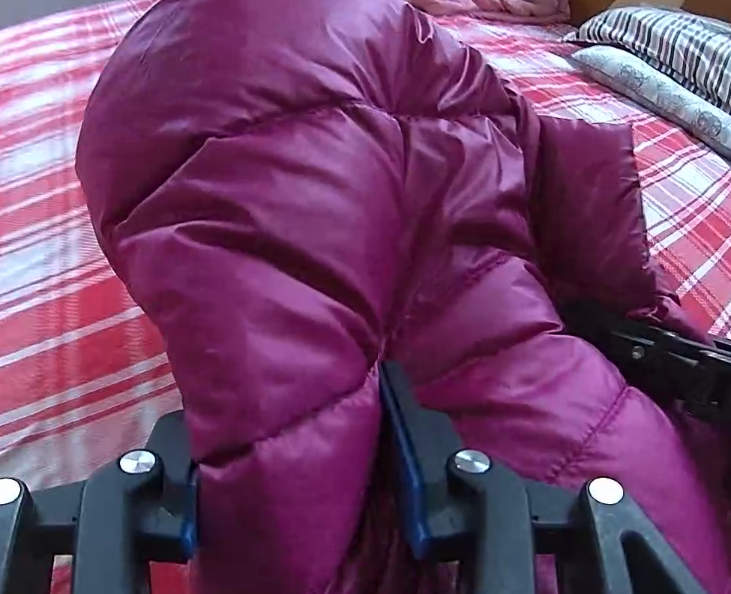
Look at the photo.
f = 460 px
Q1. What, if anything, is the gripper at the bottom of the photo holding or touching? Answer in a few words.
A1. A puffy purple jacket

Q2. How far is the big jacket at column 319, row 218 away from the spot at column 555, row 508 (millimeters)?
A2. 79 mm

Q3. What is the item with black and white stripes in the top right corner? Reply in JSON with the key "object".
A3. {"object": "pillow"}

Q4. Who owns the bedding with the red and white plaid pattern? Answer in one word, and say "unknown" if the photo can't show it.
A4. Unknown

